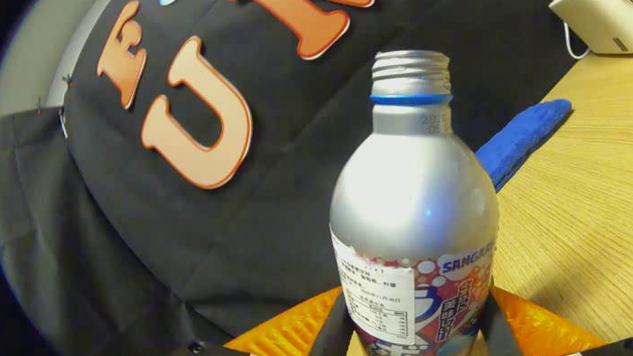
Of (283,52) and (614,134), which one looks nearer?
(614,134)

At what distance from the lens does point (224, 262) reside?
664mm

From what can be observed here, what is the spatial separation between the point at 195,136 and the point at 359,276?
0.608 metres

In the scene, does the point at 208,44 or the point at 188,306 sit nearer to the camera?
the point at 208,44

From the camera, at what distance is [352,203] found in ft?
0.306

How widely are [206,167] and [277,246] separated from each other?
9.80 inches

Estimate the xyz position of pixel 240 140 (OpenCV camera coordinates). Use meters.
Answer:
(-0.160, -0.084, 0.581)

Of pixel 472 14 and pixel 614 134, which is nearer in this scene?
pixel 614 134

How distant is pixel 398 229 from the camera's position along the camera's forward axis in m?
0.081

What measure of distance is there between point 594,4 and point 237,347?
578 mm

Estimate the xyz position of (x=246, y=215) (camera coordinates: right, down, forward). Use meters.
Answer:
(-0.159, 0.091, 0.624)

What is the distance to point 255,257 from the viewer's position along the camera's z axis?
648mm

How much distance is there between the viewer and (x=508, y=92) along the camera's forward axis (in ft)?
1.454

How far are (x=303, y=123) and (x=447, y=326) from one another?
1.629 ft

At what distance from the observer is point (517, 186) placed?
12.33 inches

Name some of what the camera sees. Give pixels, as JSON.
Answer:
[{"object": "silver water bottle", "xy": [414, 203]}]

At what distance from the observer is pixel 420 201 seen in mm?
80

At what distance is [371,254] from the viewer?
3.44 inches
